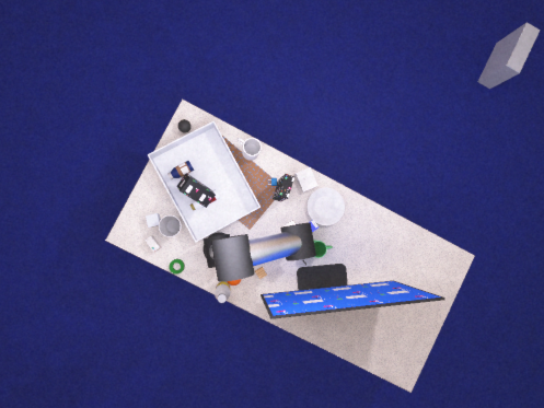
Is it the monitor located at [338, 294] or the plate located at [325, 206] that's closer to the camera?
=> the monitor
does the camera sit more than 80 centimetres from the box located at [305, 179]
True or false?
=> true
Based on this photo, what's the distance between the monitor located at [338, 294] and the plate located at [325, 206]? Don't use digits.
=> forty-two centimetres
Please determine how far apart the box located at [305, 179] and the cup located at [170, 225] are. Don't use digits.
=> sixty-one centimetres
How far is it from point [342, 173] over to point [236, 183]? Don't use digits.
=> ninety-six centimetres
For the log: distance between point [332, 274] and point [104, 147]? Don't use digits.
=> one hundred fifty-three centimetres
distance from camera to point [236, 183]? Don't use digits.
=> one hundred forty-eight centimetres
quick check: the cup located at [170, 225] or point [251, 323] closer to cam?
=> the cup located at [170, 225]
